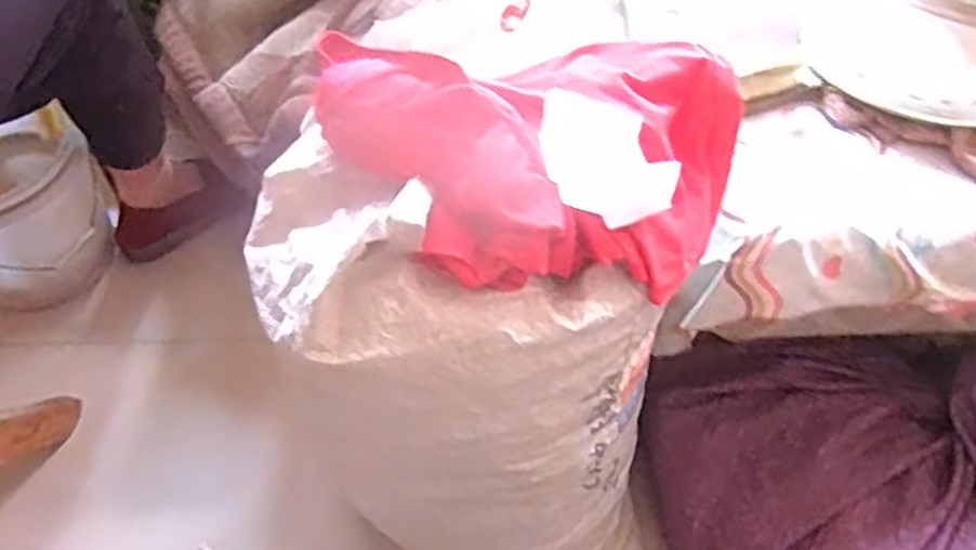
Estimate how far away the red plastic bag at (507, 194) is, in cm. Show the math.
Opposite edges: (313, 105), (741, 119)
Actual size ≈ 32.0 cm
Size in the image = √((741 - 313)² + (119 - 105)²) = 428 px
Focal length ≈ 790 px
Distance = focal length · actual size / size in the image = 790 · 32.0 / 428 = 59.1 cm
